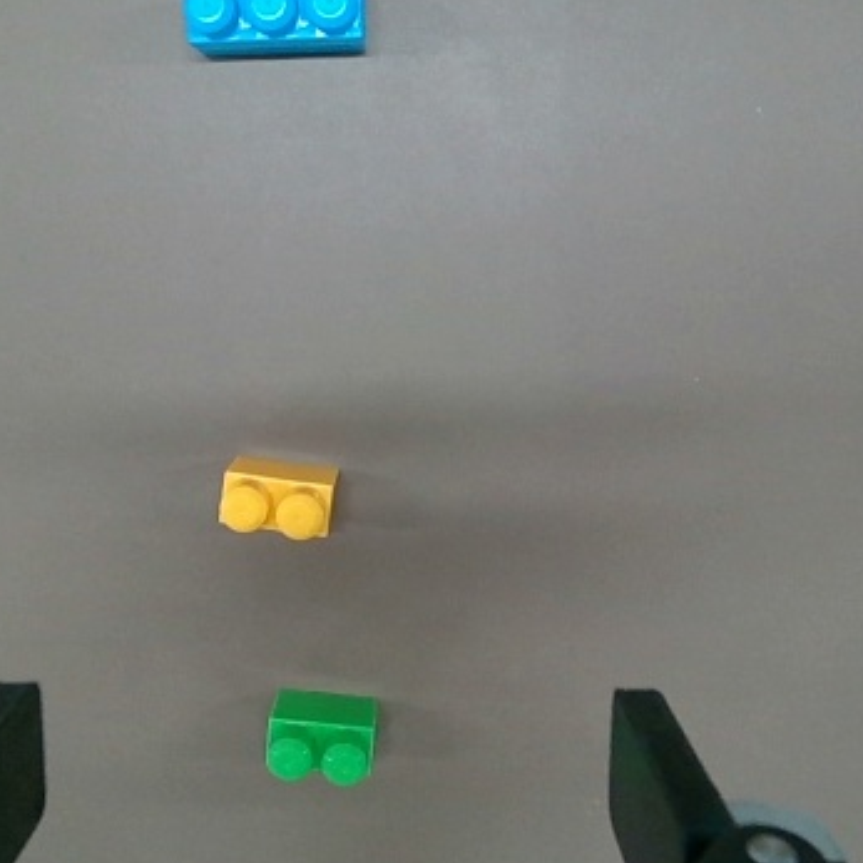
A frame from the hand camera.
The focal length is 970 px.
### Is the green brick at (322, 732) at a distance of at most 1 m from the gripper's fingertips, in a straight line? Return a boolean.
True

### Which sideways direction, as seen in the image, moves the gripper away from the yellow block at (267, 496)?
right

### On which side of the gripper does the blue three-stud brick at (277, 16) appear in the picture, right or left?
left

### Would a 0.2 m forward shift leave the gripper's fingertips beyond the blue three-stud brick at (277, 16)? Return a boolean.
False

